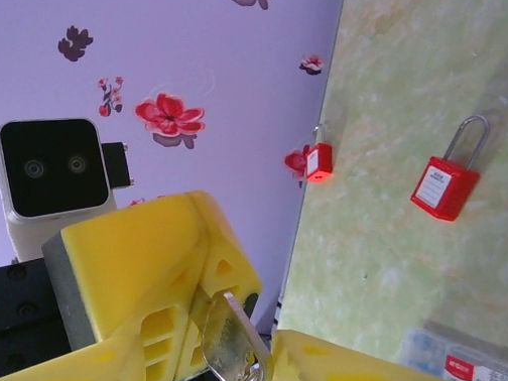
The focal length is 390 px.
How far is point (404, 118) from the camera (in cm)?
42.0
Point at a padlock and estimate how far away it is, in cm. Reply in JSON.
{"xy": [445, 186], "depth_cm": 32.6}
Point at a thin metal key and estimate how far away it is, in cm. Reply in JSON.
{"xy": [236, 353], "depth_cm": 9.4}
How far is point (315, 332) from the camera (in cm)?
51.0
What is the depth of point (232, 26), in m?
0.675
